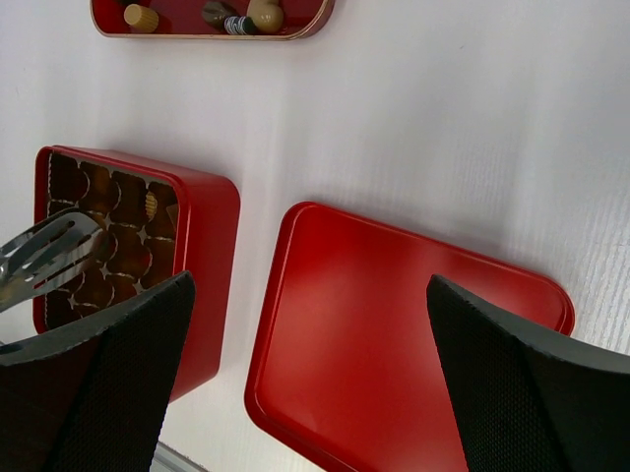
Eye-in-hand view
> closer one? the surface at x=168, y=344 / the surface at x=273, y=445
Should be the surface at x=168, y=344.
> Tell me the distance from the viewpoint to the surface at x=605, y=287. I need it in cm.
That's 19.7 cm.
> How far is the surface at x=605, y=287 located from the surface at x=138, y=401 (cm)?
Just about 22.0 cm.
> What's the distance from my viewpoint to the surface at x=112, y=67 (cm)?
That's 36.0 cm.
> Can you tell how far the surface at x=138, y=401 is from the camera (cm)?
Approximately 10.3 cm.
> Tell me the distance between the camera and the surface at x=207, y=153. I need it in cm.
It's about 31.5 cm away.
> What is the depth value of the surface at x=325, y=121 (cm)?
26.3 cm, roughly.
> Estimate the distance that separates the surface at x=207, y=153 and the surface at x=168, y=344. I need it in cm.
Roughly 22.0 cm in a straight line.
